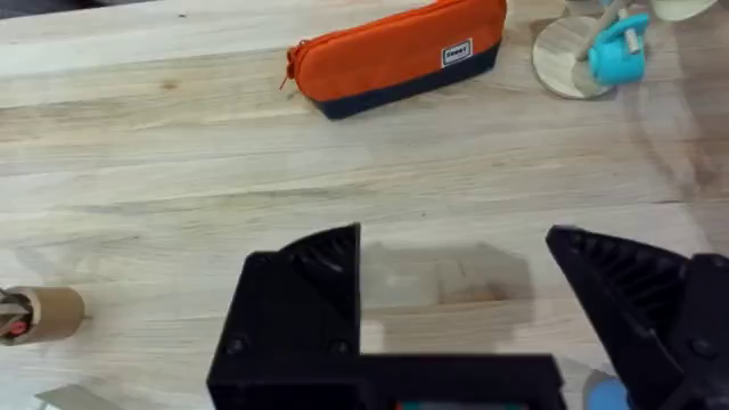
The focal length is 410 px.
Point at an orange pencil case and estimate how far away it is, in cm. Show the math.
Position in the image: (366, 66)
Edges: (298, 86), (502, 25)
Apparent size = √((502 - 298)² + (86 - 25)²) = 213 px
Real size ≈ 23.0 cm
Distance = focal length × real size / apparent size = 410 × 23.0 / 213 = 44.3 cm
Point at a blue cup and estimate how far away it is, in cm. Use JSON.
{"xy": [616, 66], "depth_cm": 39.6}
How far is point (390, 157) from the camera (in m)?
0.479
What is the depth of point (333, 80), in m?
0.445
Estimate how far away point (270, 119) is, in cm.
50.8
